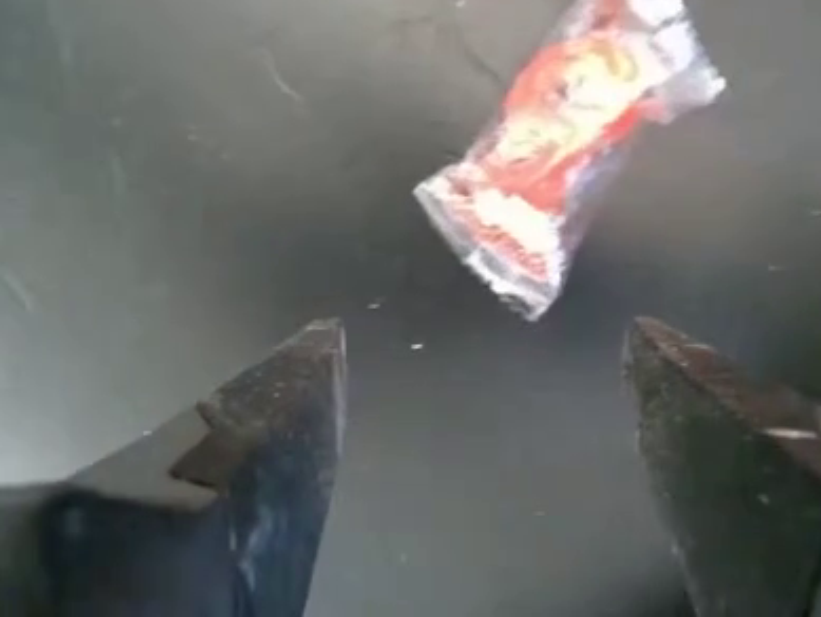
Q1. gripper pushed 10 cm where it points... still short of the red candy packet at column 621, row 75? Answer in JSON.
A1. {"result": false}

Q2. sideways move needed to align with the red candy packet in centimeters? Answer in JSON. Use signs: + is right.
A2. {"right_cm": 2.9}

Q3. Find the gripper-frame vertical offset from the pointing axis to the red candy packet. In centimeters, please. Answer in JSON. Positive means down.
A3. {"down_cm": -3.6}

